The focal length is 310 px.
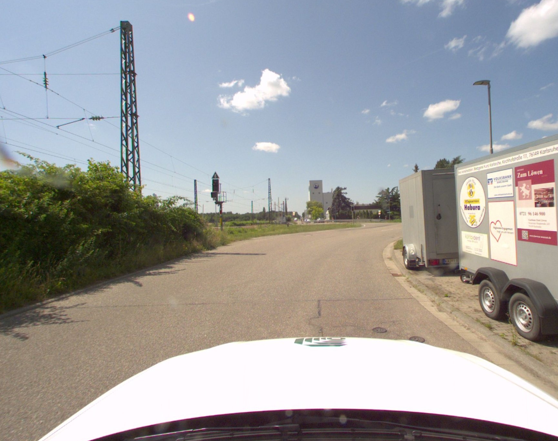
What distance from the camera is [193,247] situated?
1439 cm

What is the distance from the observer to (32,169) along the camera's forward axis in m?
8.42

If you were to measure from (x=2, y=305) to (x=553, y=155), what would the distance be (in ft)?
27.0

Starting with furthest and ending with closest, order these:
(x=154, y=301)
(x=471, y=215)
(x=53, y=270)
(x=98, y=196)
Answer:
(x=98, y=196), (x=53, y=270), (x=154, y=301), (x=471, y=215)

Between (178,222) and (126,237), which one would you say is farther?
(178,222)

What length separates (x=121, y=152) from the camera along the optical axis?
50.7ft

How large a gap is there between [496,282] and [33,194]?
9696 millimetres

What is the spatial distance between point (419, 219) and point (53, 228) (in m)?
8.88

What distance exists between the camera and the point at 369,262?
1005 centimetres

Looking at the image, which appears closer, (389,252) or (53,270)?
(53,270)

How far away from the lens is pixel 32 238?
7596mm

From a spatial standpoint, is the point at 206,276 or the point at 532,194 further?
the point at 206,276

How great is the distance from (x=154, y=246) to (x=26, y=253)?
4.34 metres

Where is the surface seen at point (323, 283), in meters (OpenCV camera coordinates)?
(1.06, 1.44, 7.20)

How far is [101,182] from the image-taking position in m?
10.9

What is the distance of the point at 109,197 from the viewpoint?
1063cm

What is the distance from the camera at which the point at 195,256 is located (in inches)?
508

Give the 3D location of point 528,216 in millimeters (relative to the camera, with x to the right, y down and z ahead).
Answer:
(3101, -48, 3535)

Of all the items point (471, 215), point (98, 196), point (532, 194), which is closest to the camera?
point (532, 194)

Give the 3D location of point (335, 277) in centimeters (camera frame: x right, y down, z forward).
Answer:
(144, 141, 773)

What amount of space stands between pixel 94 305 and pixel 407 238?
7832mm

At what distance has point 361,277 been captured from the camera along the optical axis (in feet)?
25.4

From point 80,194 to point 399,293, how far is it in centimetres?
841
